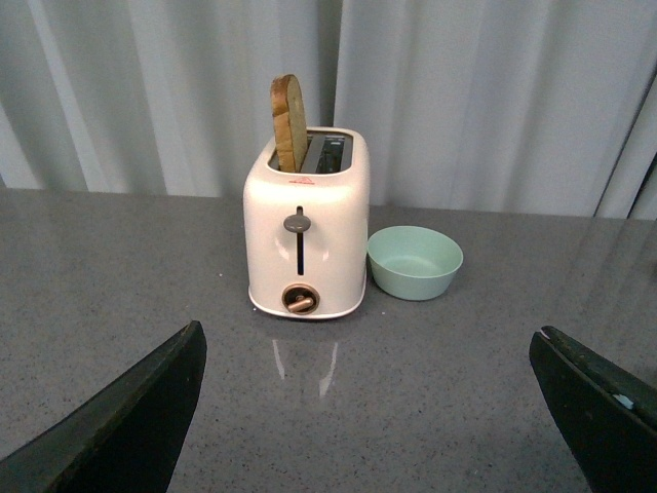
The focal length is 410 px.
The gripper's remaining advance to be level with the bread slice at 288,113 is 36.2 cm.
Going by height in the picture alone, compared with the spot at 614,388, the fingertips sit higher.
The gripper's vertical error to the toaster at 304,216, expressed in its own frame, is 8.8 cm down.
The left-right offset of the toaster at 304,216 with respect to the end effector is 3.0 cm to the left.
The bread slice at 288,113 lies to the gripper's left.
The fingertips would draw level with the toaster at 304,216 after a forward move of 26.1 cm.
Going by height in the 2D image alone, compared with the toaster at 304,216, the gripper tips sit lower.
